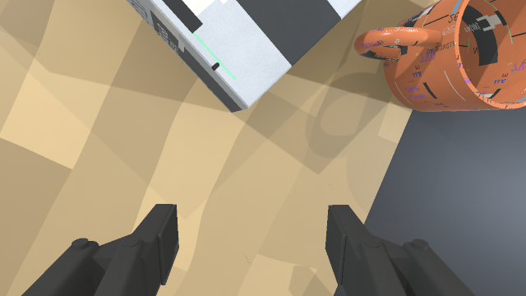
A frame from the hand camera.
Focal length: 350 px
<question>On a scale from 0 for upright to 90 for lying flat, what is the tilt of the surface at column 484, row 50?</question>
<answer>1°.</answer>
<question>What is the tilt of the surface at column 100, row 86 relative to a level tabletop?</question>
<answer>0°.</answer>
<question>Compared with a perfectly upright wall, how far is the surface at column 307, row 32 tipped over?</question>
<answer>90°.</answer>
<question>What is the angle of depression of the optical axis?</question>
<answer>76°.</answer>
